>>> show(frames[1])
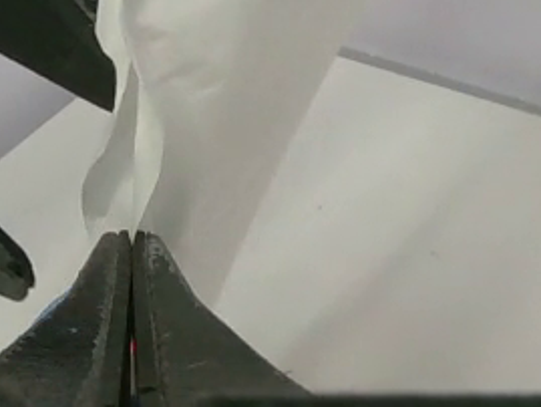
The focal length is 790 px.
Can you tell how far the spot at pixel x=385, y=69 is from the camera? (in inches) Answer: I'd estimate 32.3 in.
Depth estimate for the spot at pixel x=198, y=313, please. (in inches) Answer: Depth: 4.0 in.
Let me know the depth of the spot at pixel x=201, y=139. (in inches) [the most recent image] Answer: It's roughly 6.2 in from the lens.
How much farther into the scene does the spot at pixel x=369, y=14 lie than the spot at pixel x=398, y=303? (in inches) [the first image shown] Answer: 7.6 in more distance.
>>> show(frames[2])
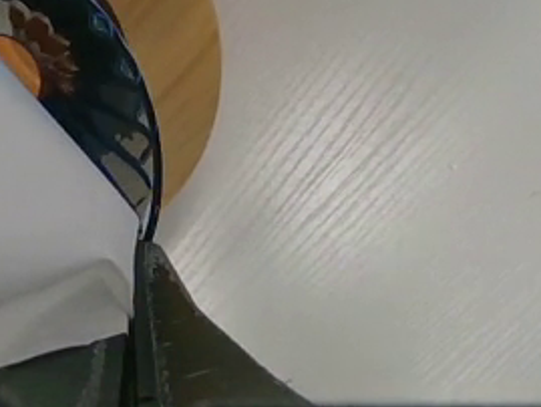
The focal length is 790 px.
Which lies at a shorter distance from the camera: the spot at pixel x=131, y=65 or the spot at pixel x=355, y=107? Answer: Pretty sure it's the spot at pixel x=131, y=65.
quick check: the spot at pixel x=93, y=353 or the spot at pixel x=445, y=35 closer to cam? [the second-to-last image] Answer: The closer one is the spot at pixel x=93, y=353.
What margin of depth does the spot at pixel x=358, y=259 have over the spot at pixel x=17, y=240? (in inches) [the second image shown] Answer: 11.2 in farther.
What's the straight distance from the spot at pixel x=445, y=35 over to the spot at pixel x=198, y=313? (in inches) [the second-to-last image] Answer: roughly 27.3 in
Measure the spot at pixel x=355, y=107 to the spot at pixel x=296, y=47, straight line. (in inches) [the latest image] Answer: I get 1.5 in.
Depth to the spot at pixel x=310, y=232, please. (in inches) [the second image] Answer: I'd say 15.4 in.
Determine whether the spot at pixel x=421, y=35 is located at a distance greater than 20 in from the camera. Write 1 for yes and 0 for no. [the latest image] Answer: 0
